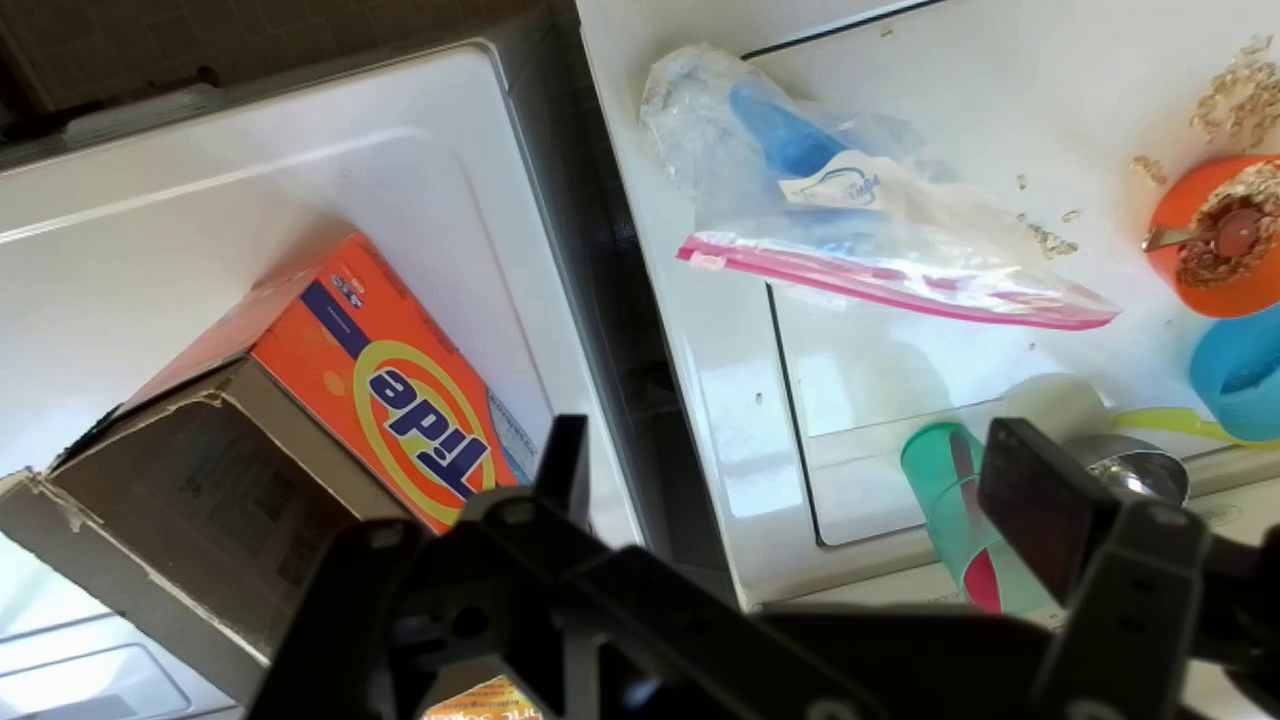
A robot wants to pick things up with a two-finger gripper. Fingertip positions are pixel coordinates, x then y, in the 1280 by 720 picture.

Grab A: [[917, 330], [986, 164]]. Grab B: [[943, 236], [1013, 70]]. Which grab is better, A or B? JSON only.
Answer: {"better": "A", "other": "finger_hits_object"}

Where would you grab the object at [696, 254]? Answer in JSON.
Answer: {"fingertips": [[882, 310], [953, 165]]}

